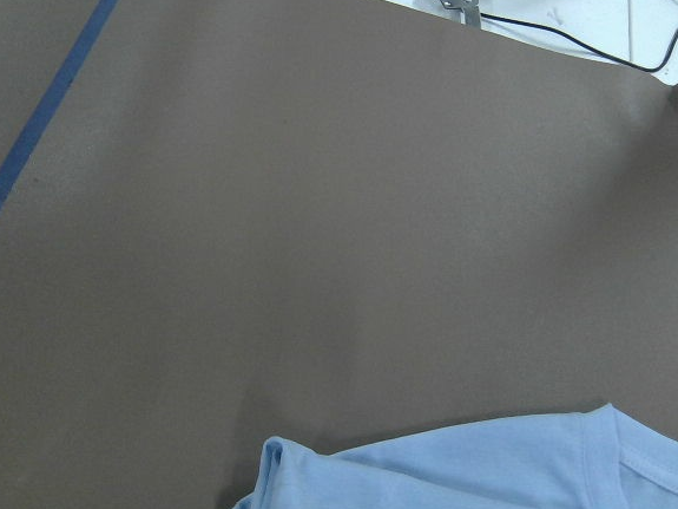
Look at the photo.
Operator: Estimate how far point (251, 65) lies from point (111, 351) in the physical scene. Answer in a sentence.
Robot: The Euclidean distance from point (111, 351) to point (251, 65) measures 17.9 centimeters.
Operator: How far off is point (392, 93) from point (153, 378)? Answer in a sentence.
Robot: Point (392, 93) lies at a distance from point (153, 378) of about 20.8 centimeters.
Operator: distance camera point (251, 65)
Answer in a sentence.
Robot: The z-distance from the camera to point (251, 65) is 32.2 centimeters.
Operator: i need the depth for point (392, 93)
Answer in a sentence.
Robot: The distance between the lens and point (392, 93) is 33.1 centimeters.
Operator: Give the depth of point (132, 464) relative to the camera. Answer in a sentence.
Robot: The range from the camera to point (132, 464) is 23.1 centimeters.
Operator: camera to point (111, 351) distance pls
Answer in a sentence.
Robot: Along the camera's viewing axis, point (111, 351) is 24.8 centimeters out.
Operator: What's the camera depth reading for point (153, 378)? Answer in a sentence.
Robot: Looking through the camera, point (153, 378) is about 24.6 centimeters away.
